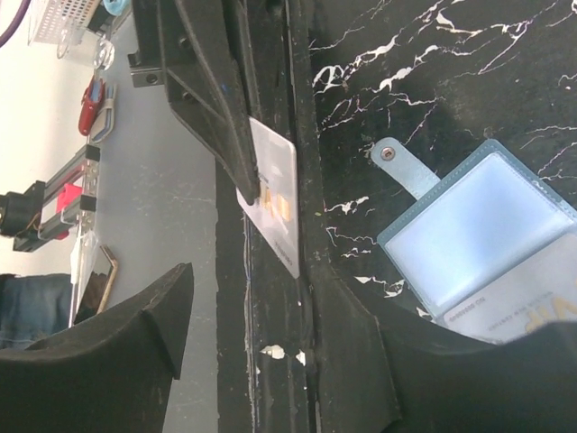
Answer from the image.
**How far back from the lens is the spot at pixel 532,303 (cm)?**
Roughly 22cm

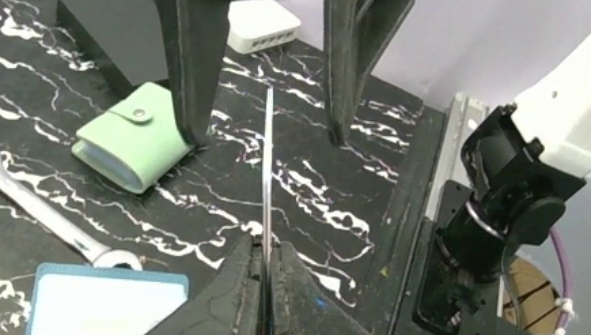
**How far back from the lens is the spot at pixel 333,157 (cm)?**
Roughly 61cm

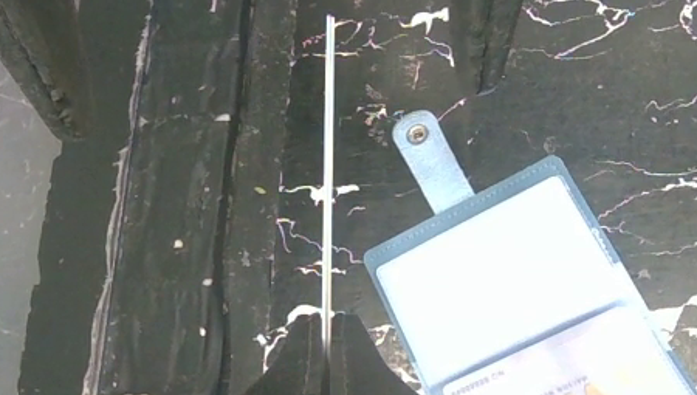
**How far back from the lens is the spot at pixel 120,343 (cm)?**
Roughly 37cm

